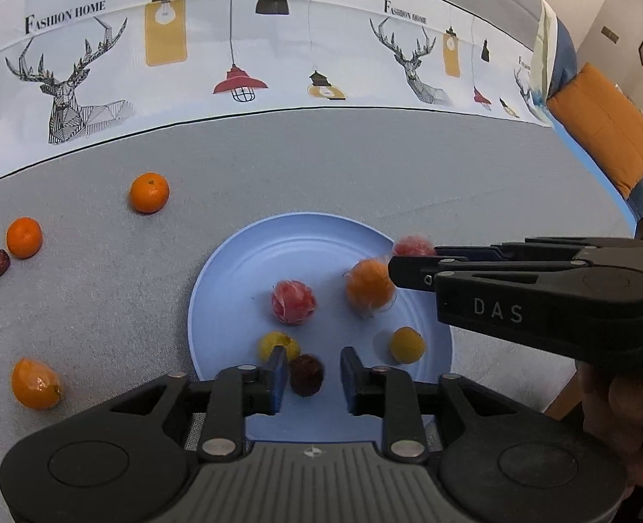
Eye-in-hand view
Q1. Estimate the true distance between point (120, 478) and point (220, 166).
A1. 0.319 metres

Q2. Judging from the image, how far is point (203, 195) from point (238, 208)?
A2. I get 0.039 metres.

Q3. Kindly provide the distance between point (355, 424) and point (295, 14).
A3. roughly 0.563 metres

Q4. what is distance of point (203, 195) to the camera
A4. About 0.293 metres.

